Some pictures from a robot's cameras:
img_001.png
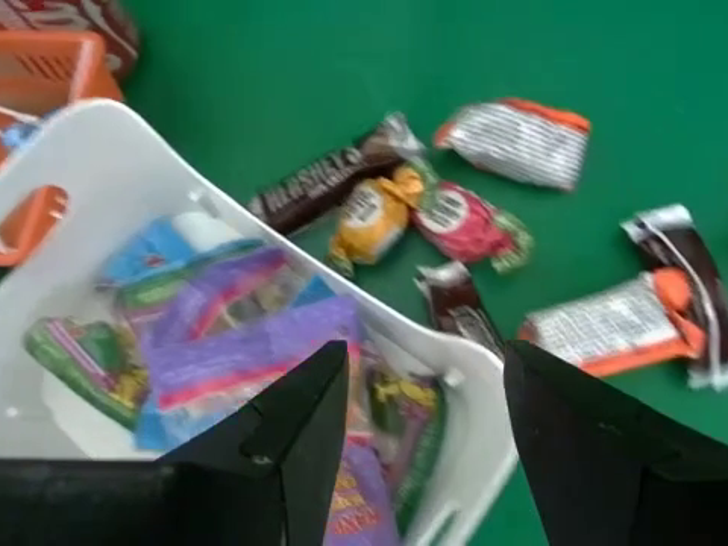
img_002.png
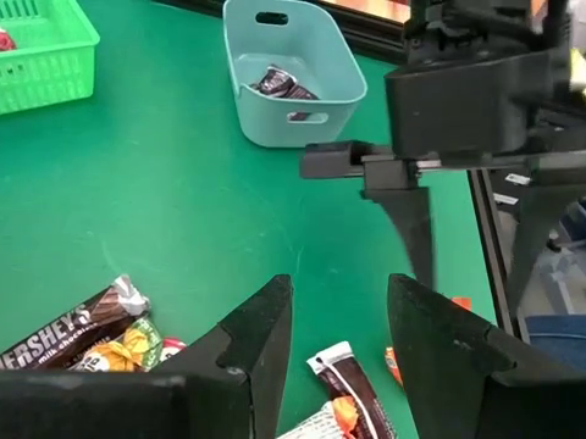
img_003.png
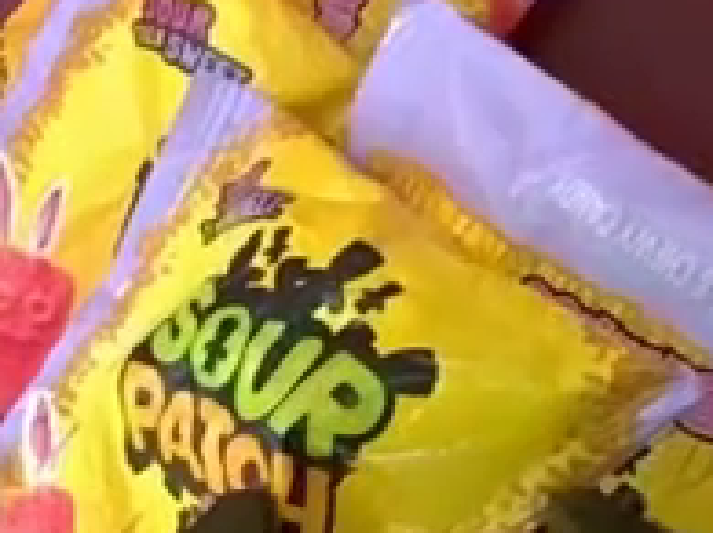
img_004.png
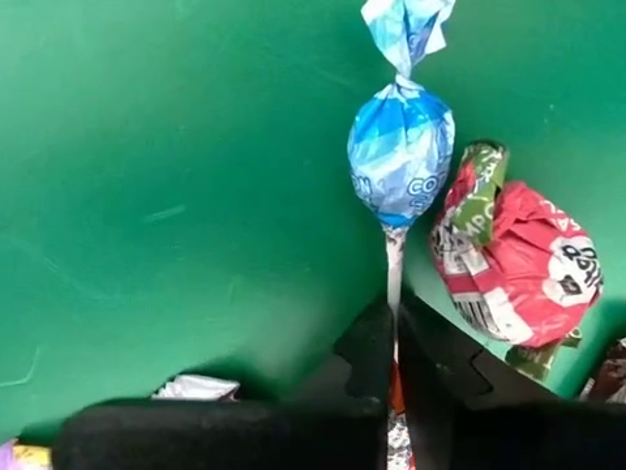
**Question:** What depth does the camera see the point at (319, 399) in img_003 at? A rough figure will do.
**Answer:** 103 mm

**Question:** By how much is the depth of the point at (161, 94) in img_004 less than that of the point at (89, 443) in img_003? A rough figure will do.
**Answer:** 31 mm

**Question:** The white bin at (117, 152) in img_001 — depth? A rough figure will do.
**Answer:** 195 mm

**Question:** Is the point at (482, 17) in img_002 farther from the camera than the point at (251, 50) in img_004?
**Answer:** Yes

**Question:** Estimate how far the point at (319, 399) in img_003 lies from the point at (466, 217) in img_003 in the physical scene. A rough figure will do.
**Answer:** 25 mm

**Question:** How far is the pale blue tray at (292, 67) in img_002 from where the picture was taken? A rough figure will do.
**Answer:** 412 mm

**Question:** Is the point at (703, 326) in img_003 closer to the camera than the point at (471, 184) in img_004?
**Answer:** No

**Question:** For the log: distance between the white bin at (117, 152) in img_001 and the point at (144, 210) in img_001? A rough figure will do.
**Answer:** 40 mm

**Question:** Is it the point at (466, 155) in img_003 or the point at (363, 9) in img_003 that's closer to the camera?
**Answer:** The point at (466, 155) in img_003

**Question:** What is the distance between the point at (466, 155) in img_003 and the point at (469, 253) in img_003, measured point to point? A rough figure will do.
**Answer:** 10 mm

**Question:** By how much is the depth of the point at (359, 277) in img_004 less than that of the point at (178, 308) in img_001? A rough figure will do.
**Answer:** 84 mm

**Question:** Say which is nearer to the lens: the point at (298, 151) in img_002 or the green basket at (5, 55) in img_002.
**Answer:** The green basket at (5, 55) in img_002

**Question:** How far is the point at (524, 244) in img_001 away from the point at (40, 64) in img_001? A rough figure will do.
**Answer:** 247 mm

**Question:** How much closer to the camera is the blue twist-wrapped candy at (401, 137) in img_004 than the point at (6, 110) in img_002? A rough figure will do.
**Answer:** 220 mm

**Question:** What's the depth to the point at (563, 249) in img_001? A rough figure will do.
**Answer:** 223 mm

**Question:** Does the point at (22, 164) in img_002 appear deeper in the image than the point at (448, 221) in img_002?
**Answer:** No

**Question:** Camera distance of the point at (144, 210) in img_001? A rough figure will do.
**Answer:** 231 mm

